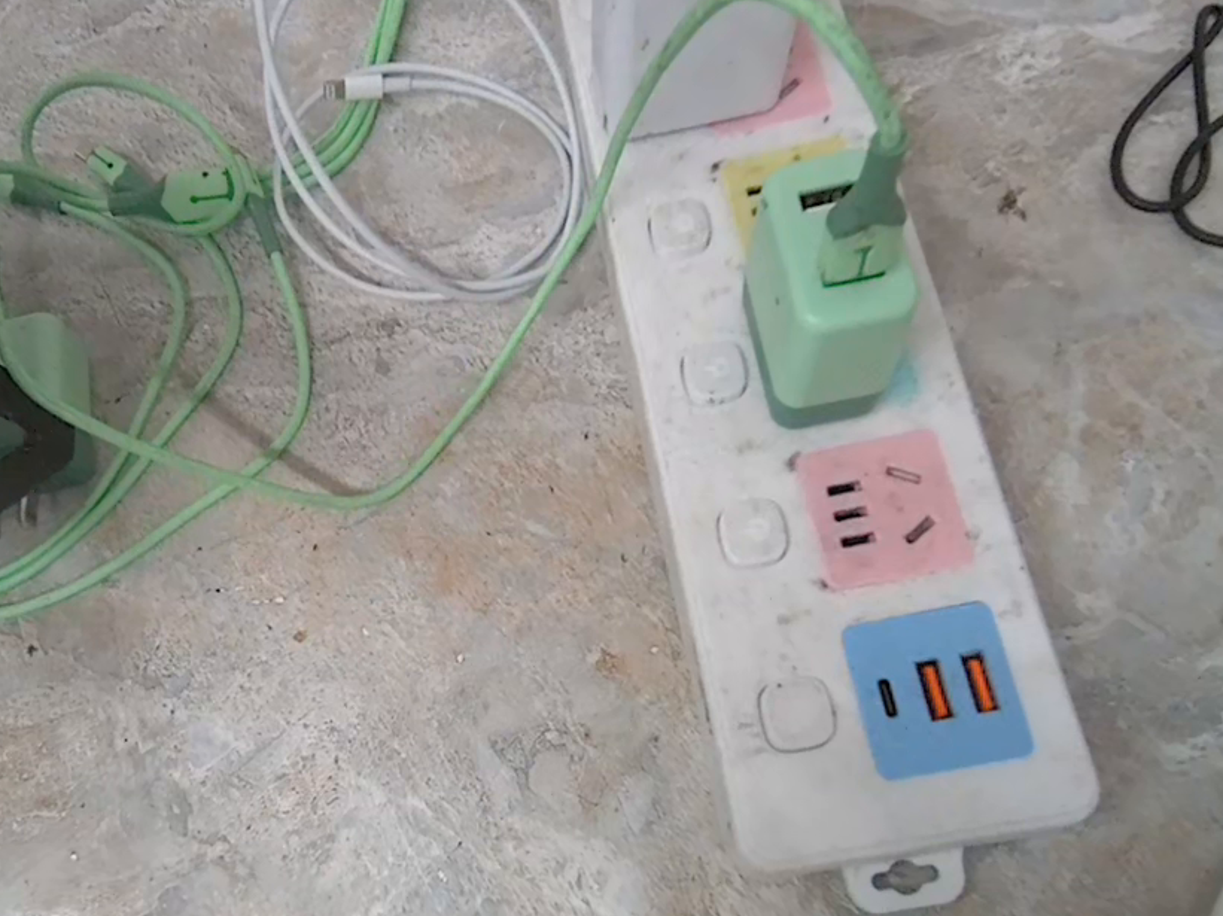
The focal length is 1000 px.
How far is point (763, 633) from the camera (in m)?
0.24
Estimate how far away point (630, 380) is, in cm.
29.5
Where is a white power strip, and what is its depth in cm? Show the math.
Position in the image: (887, 697)
Edge pixels: (666, 536), (981, 433)
Size in pixels = √((981 - 666)² + (536 - 433)²) = 331 px
True size ≈ 7.9 cm
Distance from the camera = focal length · true size / size in pixels = 1000 · 7.9 / 331 = 23.9 cm
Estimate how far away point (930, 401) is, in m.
0.25
